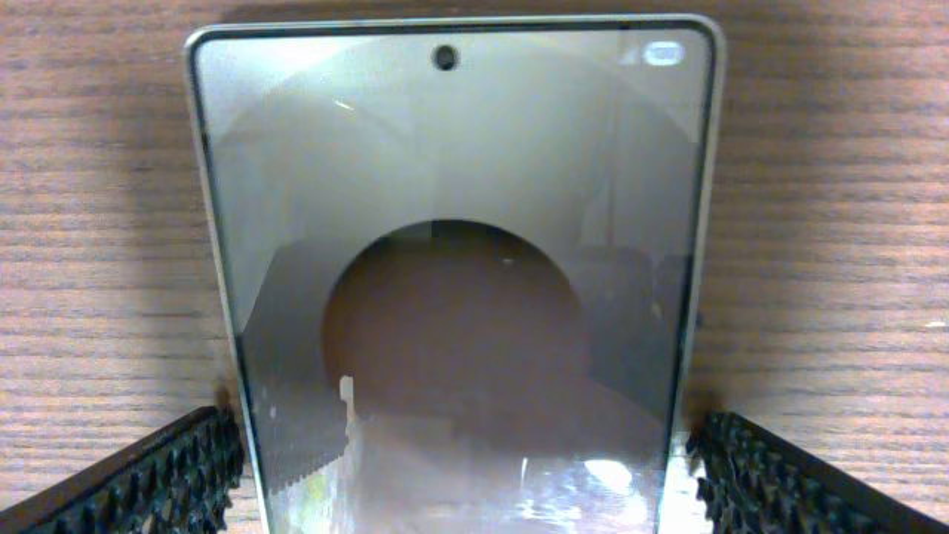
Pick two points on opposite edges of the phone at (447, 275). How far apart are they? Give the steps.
Physical size ~ 7.9 cm
Edge pixels: (220, 280), (698, 271)
Size in pixels = sqrt((698 - 220)**2 + (280 - 271)**2) = 478 px
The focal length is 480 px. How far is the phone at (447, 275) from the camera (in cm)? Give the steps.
Distance from the camera = focal length * physical size / size in pixels = 480 * 7.9 / 478 = 7.9 cm
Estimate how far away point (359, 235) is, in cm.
7.7
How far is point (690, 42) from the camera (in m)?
0.067
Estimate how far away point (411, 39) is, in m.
0.068
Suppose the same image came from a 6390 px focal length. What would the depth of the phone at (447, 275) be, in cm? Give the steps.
Distance from the camera = focal length * physical size / size in pixels = 6390 * 7.9 / 478 = 105.6 cm
